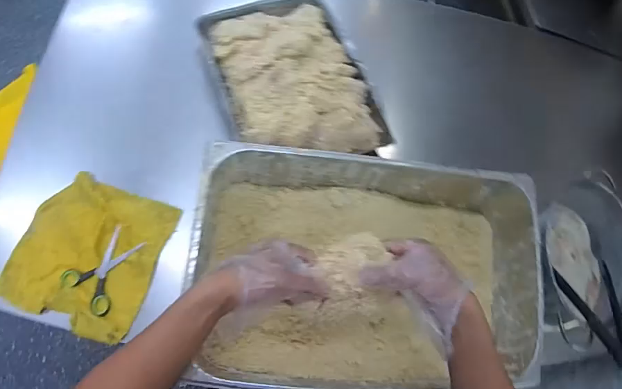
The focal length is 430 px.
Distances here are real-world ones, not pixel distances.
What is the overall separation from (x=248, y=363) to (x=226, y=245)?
180 mm

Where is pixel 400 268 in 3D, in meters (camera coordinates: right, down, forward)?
(0.103, 0.083, 0.470)

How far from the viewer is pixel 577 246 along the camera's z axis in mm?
728

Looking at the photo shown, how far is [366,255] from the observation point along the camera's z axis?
494 millimetres

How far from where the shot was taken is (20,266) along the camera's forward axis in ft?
1.953

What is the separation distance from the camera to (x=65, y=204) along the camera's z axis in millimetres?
640

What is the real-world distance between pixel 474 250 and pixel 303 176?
34.0 centimetres

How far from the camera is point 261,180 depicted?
2.181 ft

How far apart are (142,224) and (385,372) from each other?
444mm

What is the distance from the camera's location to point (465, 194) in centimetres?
68.3

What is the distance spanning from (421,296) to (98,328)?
18.49 inches

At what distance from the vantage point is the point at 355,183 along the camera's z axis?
64.5cm

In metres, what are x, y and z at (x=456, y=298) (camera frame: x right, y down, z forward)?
(0.162, 0.112, 0.437)

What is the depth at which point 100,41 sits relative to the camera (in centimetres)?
81.9

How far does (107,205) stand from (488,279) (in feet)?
2.184

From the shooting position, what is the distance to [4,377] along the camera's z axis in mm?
1163

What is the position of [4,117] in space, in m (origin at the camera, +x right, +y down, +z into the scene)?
(-0.891, -0.218, 1.005)
